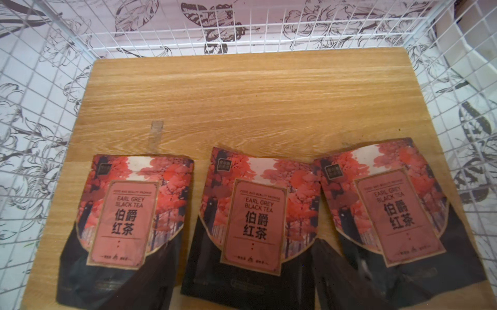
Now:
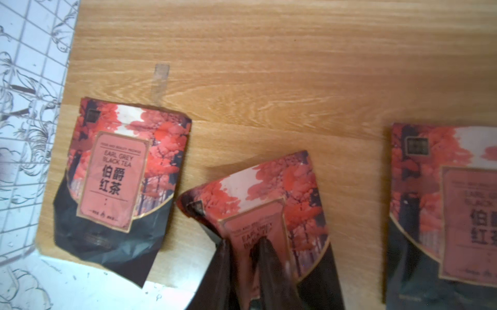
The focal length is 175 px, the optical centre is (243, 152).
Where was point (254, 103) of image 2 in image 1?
[232, 141]
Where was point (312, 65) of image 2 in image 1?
[270, 111]
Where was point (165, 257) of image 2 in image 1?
hidden
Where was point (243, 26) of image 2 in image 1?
[218, 89]
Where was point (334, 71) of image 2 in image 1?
[286, 113]
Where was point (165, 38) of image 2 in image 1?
[159, 102]
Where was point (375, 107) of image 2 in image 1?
[318, 134]
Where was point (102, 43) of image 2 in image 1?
[106, 110]
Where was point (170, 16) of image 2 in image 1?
[162, 87]
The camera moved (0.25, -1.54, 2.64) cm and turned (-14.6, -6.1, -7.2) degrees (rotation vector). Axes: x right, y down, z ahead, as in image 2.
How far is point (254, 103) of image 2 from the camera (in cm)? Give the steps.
In image 1: (232, 141)
Lens distortion: small
With the camera's turn undone = (232, 141) rotated by (14.6, 6.1, 7.2) degrees = (255, 94)
Shift in y = 94 - 103 = -9 px, too small to triangulate
Depth ≈ 10.8 cm
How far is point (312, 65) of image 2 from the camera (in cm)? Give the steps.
In image 1: (270, 111)
Lens distortion: small, but non-square pixels can throw off triangulation
Depth ≈ 10.7 cm
